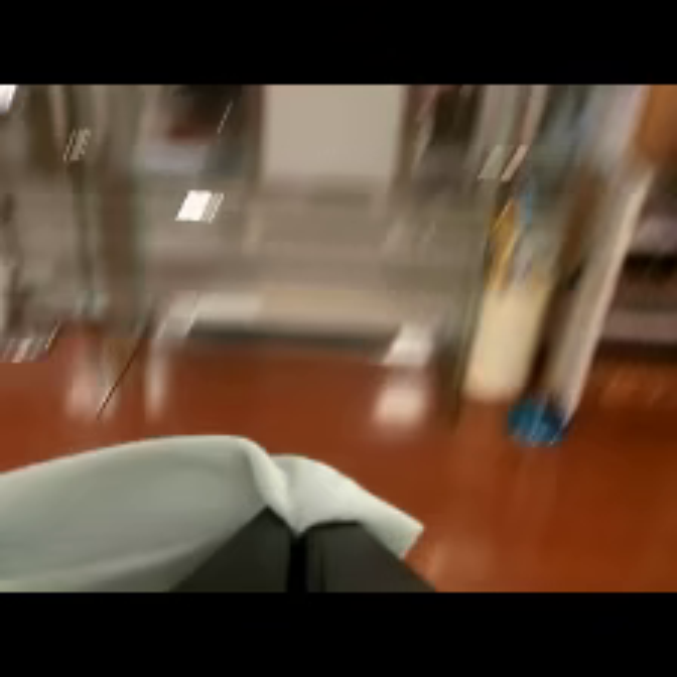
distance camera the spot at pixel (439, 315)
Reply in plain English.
The distance from the camera to the spot at pixel (439, 315) is 123.2 cm.
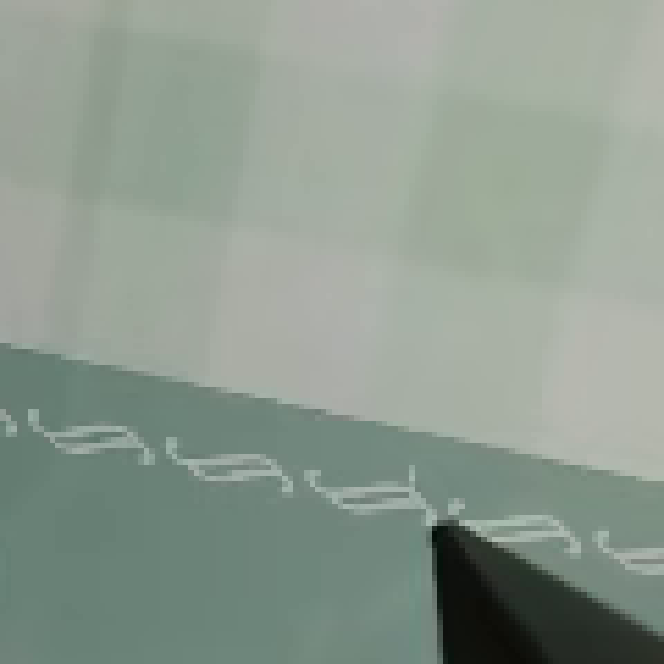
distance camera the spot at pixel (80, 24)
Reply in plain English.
The distance from the camera to the spot at pixel (80, 24) is 28.9 cm.
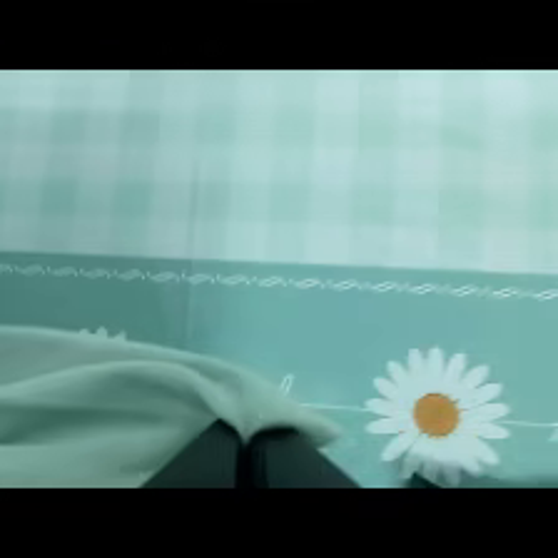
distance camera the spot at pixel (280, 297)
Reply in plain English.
The distance from the camera to the spot at pixel (280, 297) is 54.5 cm.
